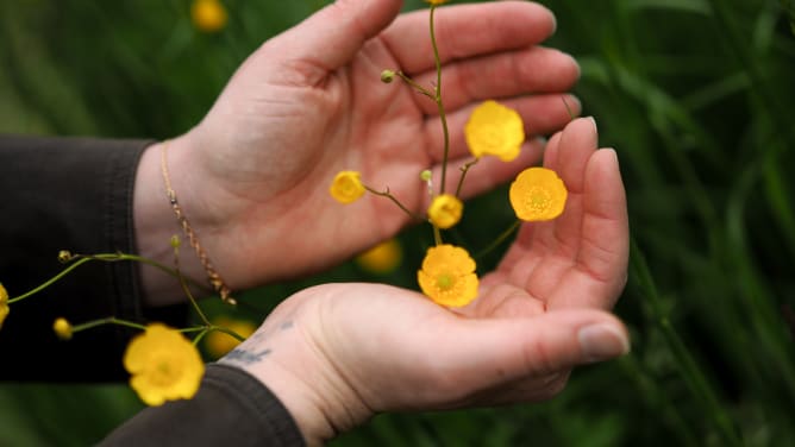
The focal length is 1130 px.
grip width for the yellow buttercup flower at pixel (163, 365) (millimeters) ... 23
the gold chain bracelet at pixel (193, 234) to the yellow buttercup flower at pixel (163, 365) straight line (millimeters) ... 113
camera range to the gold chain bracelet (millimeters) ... 419
